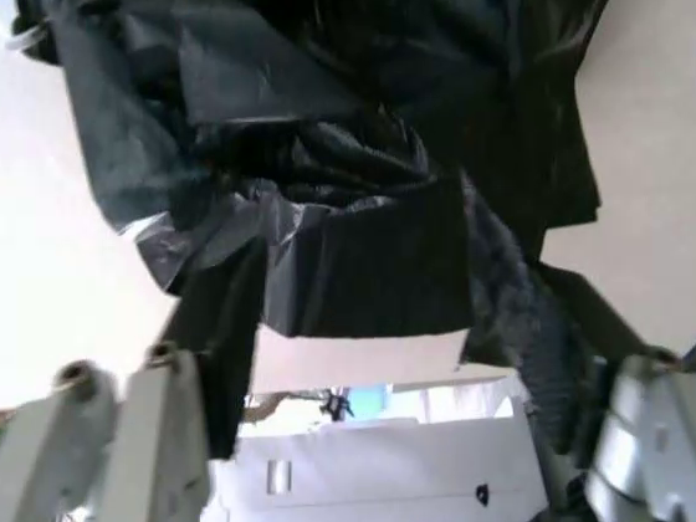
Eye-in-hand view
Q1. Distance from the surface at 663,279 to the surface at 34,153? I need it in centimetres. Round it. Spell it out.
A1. Seventy-four centimetres

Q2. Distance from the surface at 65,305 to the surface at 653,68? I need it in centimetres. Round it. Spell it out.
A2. Sixty-six centimetres

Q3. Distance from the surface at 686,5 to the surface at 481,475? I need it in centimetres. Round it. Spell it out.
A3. One hundred five centimetres

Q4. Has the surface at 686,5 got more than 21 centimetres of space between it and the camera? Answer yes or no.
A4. Yes

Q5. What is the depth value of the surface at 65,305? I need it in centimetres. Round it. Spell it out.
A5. Fifty centimetres

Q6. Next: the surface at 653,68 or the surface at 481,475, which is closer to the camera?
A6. The surface at 653,68

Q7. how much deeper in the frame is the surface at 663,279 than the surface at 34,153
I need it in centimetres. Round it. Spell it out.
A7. Nineteen centimetres

